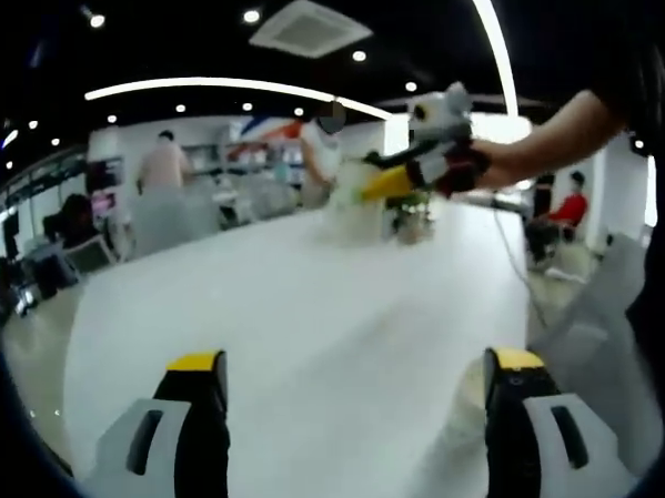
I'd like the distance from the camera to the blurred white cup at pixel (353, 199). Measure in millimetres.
Roughly 239 millimetres.
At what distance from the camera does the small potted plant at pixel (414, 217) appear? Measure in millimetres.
Around 805 millimetres.
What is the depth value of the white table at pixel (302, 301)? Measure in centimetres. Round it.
Roughly 49 centimetres from the viewpoint.
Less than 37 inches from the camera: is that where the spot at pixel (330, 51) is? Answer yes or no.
no
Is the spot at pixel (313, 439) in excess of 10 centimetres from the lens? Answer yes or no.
yes
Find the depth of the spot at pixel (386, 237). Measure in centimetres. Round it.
It's roughly 89 centimetres from the lens.
